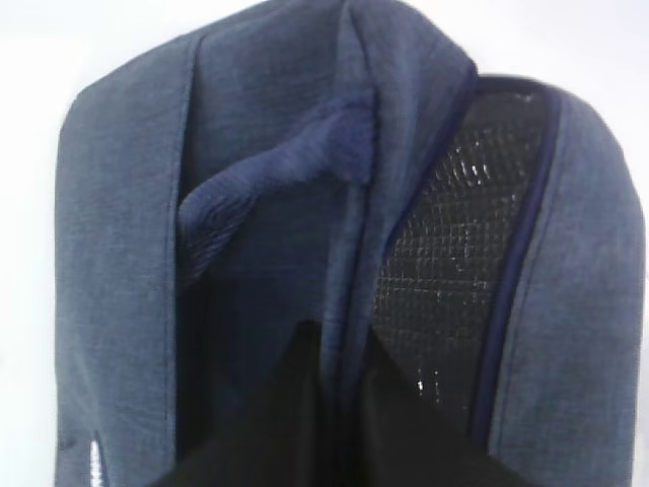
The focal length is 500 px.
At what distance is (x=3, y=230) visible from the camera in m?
0.180

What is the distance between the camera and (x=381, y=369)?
0.094 meters

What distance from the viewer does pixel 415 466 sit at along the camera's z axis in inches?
2.56

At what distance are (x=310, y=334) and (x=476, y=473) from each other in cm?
5.2

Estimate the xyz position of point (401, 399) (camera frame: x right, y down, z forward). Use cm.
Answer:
(1.3, 2.9, 8.5)

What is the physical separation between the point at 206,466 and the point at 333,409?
28 mm

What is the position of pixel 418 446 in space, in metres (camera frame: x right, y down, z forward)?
(0.013, 0.030, 0.070)

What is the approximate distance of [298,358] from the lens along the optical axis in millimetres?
97

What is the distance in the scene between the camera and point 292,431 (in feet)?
0.242

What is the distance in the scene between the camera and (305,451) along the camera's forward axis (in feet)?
0.226

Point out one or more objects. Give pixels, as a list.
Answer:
- bag fabric (350,245)

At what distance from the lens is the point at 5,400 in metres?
0.182

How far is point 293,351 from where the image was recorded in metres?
0.101
